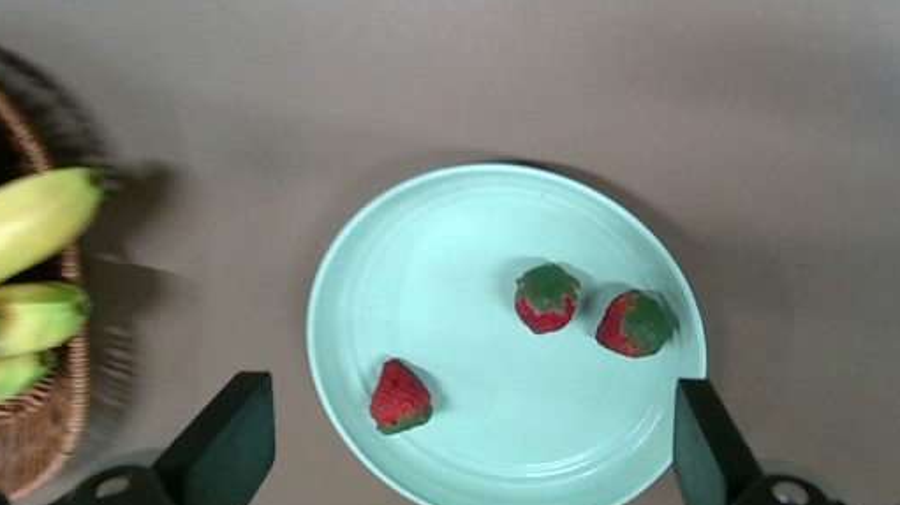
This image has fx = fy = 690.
The gripper's remaining advance to be level with the red strawberry seen at (400, 407) is 178 mm.
In the plane perpendicular to the gripper's axis, the tool must move to align with the pale mint-green plate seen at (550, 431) by 27 mm right and 100 mm down.
Taken left-right from the claw, the red strawberry seen at (400, 407) is located 50 mm left.
The TCP, moving up or down in the tool frame to center on the brown wicker basket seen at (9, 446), needs to go 132 mm down.
The remaining forward travel before the fingers are even with the pale mint-green plate is 190 mm.
Seen from the wrist camera, the brown wicker basket is offset from the fingertips by 296 mm left.
